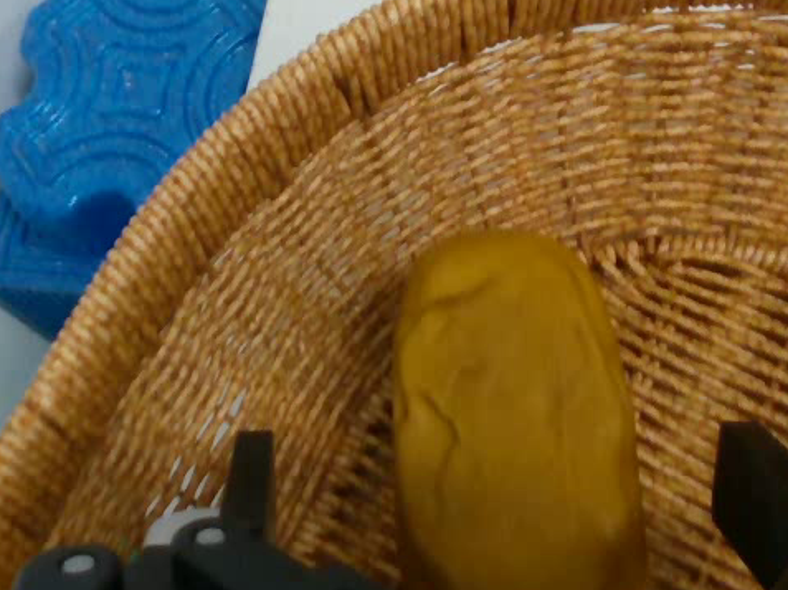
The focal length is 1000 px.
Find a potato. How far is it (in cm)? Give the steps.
Pixel: (514, 418)
Edge pixels: (393, 428), (635, 414)
Size in the image = √((635 - 393)² + (428 - 414)²) = 242 px
Actual size ≈ 4.8 cm
Distance = focal length × actual size / size in the image = 1000 × 4.8 / 242 = 19.8 cm
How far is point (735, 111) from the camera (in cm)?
24.2
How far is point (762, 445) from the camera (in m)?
0.169
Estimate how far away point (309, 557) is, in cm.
24.8
